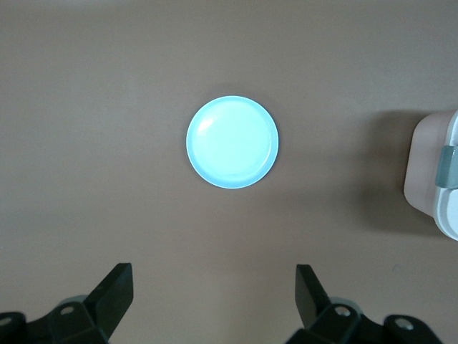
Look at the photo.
am i left of the blue plate near (x=232, y=142)

yep

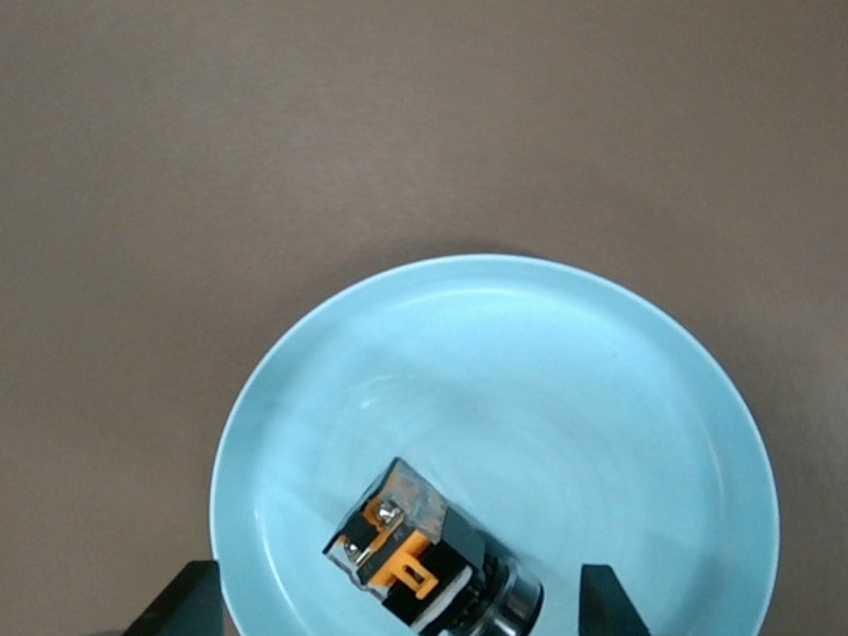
am i left of the blue plate near (x=591, y=391)

yep

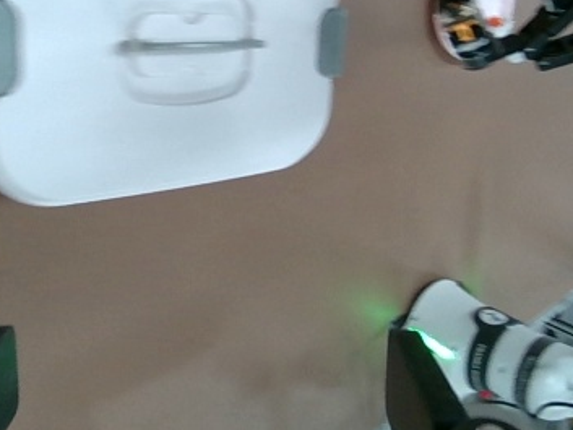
am i left of the box near (x=146, y=38)

nope

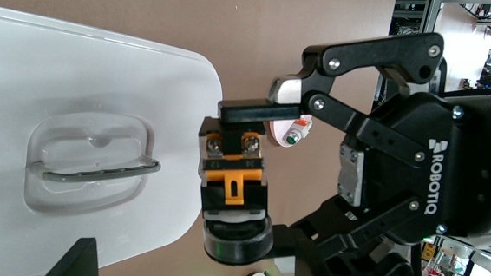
am i left of the switch near (x=234, y=183)

yep

